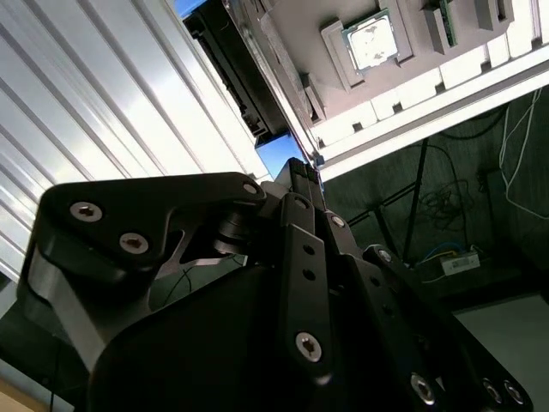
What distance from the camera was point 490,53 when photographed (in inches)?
11.43

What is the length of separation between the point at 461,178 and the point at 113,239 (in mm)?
1434

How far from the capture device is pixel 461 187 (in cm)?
130.8

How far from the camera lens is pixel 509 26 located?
10.18 inches

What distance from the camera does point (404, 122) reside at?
0.326 meters

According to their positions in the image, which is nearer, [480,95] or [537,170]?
[480,95]

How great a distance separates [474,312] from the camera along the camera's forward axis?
1674 millimetres

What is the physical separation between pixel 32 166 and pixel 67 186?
36.2 centimetres

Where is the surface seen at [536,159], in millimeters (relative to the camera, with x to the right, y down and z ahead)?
(977, -168, 1246)

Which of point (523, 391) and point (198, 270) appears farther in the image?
point (198, 270)

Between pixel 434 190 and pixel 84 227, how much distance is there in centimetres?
141.8

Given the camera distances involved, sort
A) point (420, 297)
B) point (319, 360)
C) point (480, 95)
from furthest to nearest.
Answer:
point (480, 95)
point (420, 297)
point (319, 360)

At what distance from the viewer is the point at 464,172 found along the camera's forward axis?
4.182ft

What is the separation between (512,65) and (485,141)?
1073 mm

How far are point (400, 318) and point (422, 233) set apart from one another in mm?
1475

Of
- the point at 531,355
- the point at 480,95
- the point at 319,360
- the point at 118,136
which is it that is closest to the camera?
the point at 319,360

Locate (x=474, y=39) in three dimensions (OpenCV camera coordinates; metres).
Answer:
(0.166, -0.136, 0.277)

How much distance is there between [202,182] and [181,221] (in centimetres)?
1.7

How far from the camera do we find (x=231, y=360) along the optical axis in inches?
2.53

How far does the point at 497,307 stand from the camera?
1.618 metres

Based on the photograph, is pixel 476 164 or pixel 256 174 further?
pixel 476 164

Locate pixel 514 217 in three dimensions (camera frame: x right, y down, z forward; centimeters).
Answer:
(99.1, 5.5, 138.1)

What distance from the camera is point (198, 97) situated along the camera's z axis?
320 millimetres
